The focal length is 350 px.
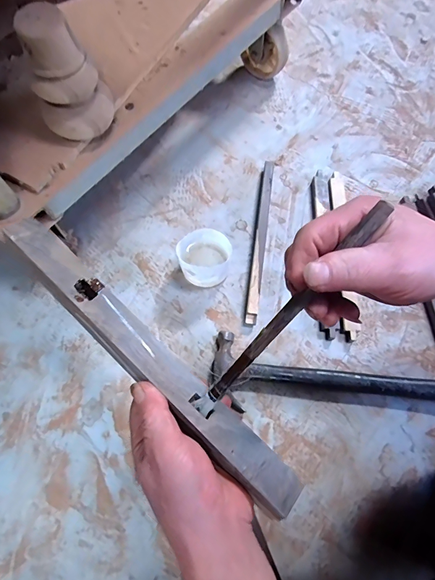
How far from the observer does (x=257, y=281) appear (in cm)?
64.4

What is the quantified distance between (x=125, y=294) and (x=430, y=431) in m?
0.587

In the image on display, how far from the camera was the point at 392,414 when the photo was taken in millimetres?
596

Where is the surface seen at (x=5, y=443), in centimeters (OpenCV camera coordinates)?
(-35.7, 25.9, 58.8)

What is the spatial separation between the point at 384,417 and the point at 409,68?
839 mm

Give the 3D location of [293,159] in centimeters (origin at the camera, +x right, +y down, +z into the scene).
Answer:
(16.9, -29.1, 77.8)

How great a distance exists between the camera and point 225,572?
0.215 m

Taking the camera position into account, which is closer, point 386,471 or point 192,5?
point 386,471

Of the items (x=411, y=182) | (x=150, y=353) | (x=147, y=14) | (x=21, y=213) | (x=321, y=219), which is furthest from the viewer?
(x=411, y=182)

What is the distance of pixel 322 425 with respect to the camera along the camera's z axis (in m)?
0.589

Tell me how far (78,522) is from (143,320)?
0.335 m

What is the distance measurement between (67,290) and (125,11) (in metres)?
0.608

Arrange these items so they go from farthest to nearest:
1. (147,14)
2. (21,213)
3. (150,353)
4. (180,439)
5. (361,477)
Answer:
(147,14), (361,477), (21,213), (150,353), (180,439)

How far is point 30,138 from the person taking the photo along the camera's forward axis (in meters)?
0.527

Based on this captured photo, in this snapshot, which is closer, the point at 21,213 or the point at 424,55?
the point at 21,213

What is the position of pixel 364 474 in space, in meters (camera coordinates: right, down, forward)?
(0.238, 0.299, 0.567)

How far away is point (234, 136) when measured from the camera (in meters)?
0.800

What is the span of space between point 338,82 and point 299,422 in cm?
79.8

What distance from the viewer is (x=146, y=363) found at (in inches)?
10.96

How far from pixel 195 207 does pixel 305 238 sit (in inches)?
21.51

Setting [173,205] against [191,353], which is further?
[173,205]

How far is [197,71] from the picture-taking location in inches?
24.97

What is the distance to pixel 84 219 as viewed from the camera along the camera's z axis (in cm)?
73.0
